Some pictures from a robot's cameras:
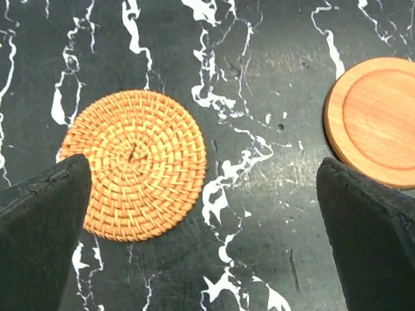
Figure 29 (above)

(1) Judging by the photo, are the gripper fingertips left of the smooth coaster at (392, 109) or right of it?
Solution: Left.
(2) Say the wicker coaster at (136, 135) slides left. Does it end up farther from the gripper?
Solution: Yes.
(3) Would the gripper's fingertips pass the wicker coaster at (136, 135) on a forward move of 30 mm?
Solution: No.
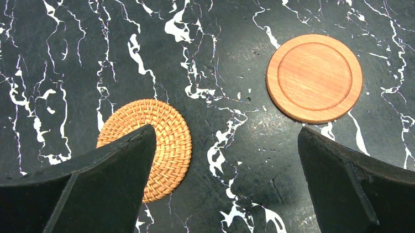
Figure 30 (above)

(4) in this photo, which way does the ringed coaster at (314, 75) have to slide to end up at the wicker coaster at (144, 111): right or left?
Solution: Left.
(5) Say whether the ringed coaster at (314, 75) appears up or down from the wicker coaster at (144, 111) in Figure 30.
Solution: Up.
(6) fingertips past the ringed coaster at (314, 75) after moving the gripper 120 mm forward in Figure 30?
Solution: Yes.
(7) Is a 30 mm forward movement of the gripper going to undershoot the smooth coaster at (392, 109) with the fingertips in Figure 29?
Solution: Yes.
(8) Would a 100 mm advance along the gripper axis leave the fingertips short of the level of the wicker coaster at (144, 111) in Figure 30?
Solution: No.
